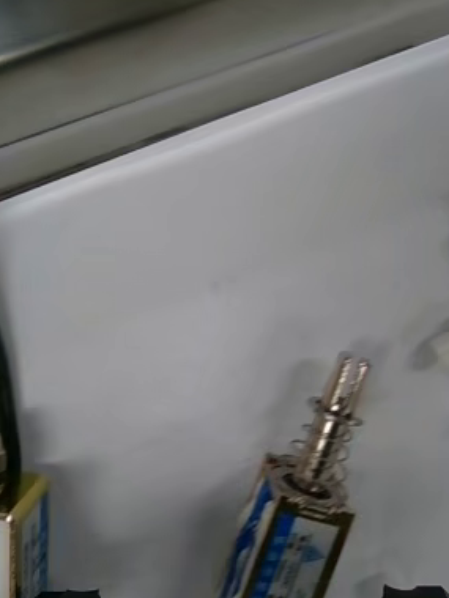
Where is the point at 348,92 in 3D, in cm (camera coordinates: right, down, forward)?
(2.0, -3.4, 10.1)

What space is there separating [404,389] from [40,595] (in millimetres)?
71

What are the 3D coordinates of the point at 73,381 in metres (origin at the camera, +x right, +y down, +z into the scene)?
(-0.025, 0.014, 0.104)

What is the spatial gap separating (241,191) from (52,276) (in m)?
0.03

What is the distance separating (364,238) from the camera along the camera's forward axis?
10.5cm

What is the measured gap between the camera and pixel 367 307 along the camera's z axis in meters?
0.11

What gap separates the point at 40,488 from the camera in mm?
100

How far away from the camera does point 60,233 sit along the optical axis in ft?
0.33

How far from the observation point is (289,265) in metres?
0.10

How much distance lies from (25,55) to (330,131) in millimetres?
49

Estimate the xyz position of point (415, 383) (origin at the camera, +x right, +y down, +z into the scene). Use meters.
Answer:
(0.034, 0.015, 0.111)

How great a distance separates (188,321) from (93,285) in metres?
0.02

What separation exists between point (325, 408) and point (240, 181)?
0.137 ft

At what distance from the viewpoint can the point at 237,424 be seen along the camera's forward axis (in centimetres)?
10.8

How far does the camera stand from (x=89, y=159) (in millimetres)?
100

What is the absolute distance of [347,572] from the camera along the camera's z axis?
11.6cm

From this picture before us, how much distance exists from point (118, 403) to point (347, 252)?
1.83 inches

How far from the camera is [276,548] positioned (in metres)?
0.10
